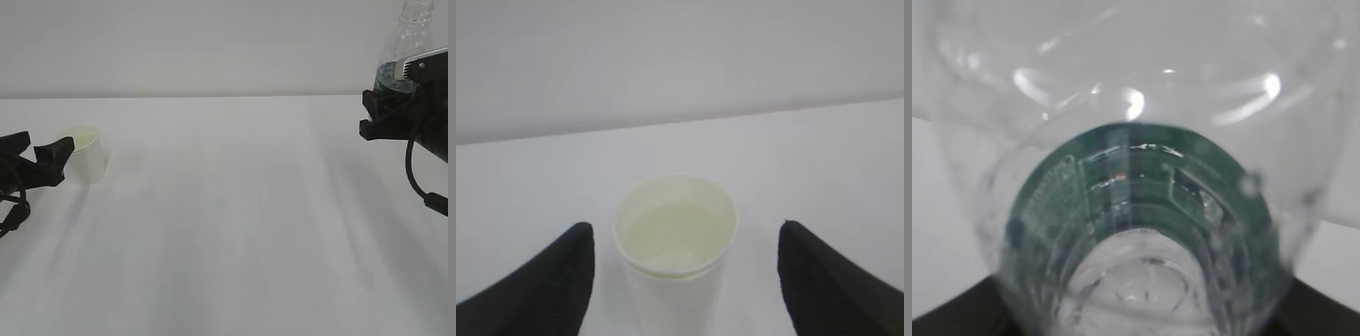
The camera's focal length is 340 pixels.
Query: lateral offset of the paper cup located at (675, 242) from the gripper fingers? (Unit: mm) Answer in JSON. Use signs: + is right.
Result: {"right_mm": -6}
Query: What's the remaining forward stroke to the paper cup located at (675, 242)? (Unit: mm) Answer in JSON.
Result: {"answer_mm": 99}
